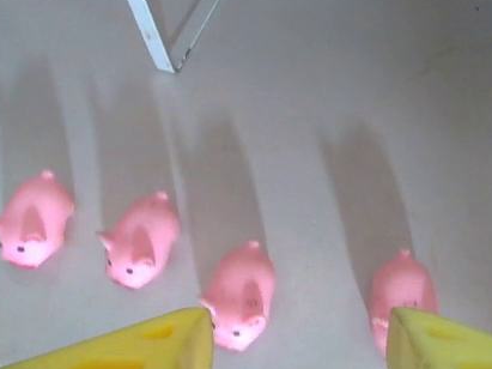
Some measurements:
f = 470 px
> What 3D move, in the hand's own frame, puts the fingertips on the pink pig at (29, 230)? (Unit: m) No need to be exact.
Left by 0.13 m, down by 0.06 m and forward by 0.12 m.
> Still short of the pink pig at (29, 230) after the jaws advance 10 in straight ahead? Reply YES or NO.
NO.
